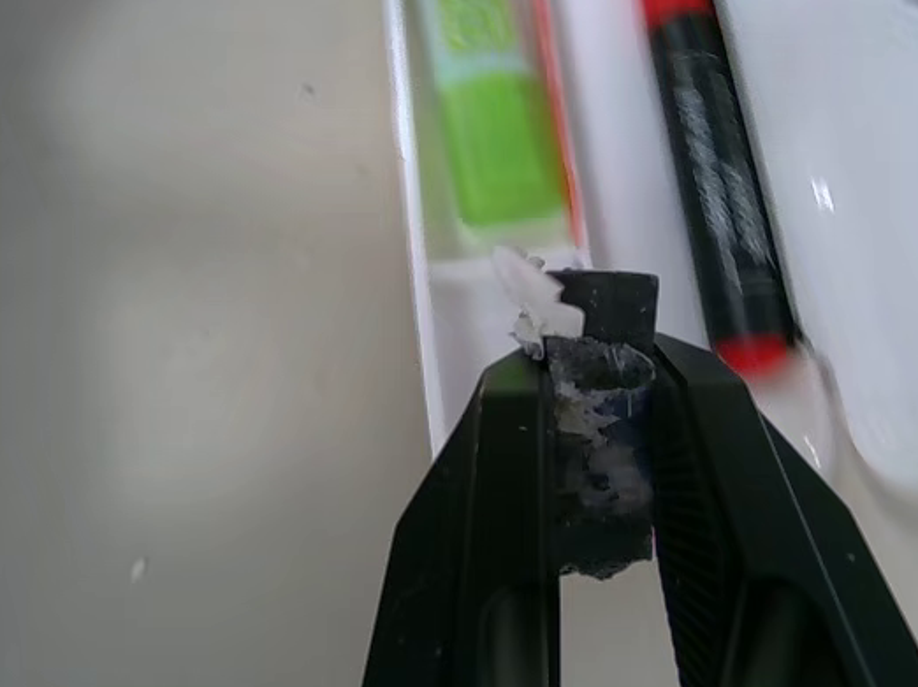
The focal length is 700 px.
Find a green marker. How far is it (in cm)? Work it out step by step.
Pixel: (489, 92)
Opposite edges: (429, 58), (517, 40)
Span in the image = sqrt((517 - 429)^2 + (58 - 40)^2) = 90 px
True span: about 2.4 cm
Depth = focal length * true span / span in the image = 700 * 2.4 / 90 = 18.7 cm
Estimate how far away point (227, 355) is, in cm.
16.3
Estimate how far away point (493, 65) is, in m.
0.187
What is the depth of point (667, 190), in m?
0.180
